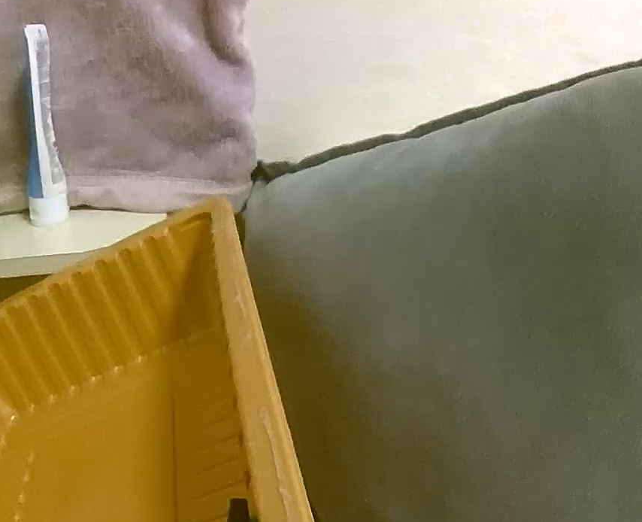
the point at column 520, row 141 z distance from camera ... 20 cm
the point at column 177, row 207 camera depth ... 38 cm
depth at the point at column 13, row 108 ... 33 cm
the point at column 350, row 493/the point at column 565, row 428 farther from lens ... the point at column 350, row 493
